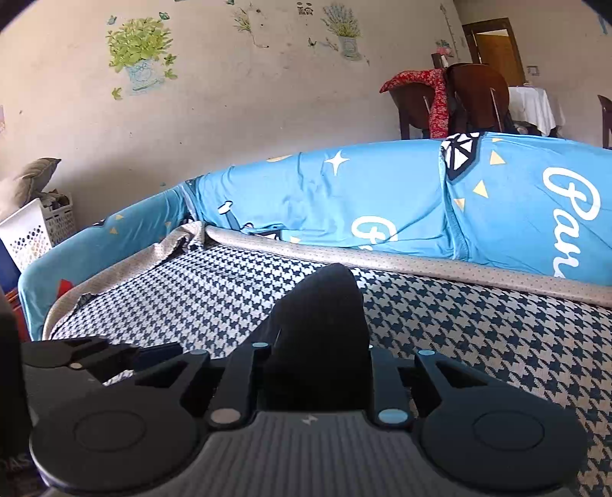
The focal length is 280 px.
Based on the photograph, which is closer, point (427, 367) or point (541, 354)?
point (427, 367)

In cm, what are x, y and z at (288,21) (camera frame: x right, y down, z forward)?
(-10.8, -137.3, 115.9)

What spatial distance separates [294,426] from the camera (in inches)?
2.13

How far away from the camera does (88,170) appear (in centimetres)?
91.4

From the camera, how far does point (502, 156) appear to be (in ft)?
0.90

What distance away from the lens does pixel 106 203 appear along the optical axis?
1.00 metres

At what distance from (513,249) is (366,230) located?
22.2 cm

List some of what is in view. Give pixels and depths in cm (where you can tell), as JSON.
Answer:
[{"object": "bunched black garment", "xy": [321, 325]}, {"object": "houndstooth cushion", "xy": [478, 317], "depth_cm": 25.8}]

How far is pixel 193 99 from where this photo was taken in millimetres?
1075

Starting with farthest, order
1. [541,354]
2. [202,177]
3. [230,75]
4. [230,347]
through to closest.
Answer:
1. [230,75]
2. [202,177]
3. [230,347]
4. [541,354]

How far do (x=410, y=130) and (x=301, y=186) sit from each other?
4.712ft

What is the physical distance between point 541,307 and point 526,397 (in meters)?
0.27

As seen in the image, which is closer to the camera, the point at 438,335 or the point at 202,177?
the point at 438,335

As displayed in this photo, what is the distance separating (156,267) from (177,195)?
223mm

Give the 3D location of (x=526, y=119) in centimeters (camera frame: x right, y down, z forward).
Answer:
(126.3, -84.8, 112.4)

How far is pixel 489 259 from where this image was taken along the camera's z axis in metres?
0.31

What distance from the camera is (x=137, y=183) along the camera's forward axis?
1058 mm

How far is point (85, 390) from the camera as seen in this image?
10.4cm
